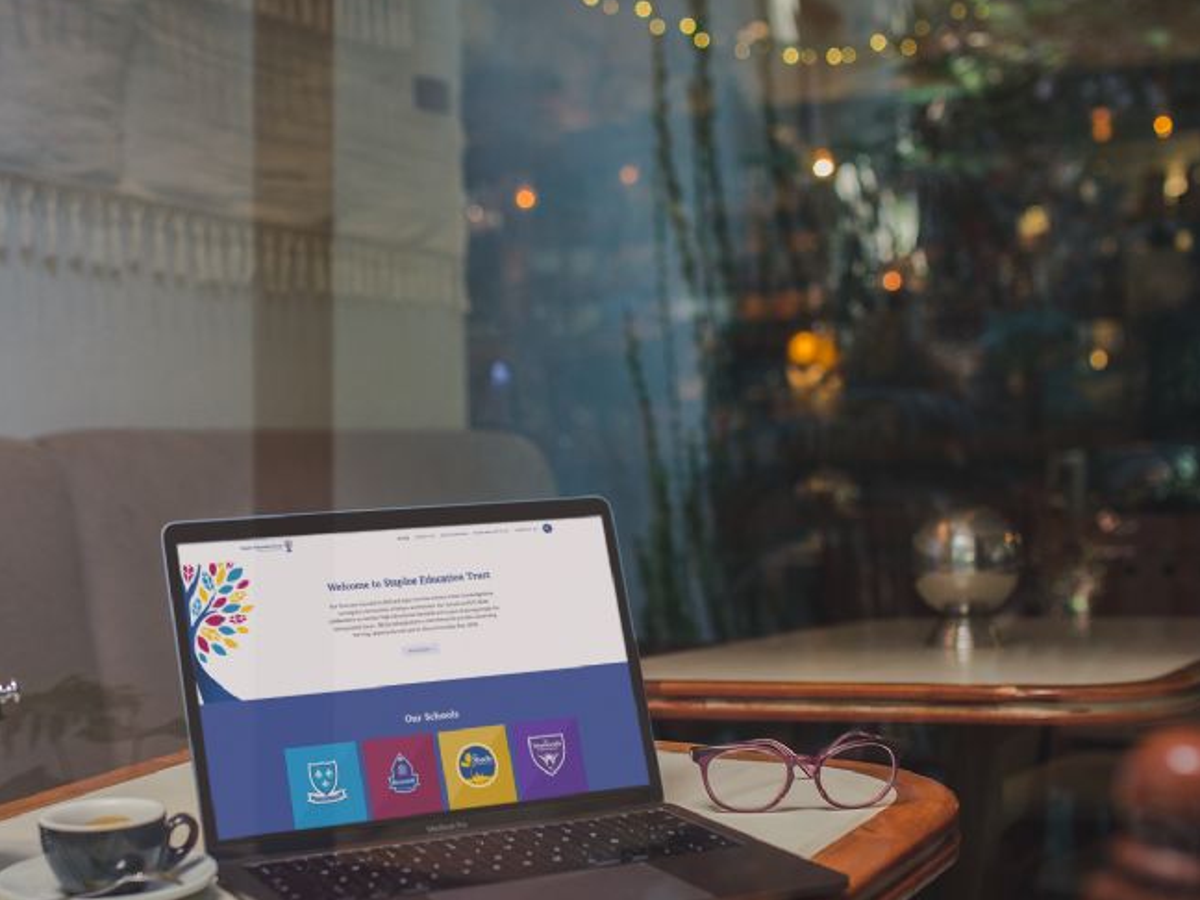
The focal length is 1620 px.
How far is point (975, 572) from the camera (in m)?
1.926
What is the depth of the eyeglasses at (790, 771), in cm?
109.3
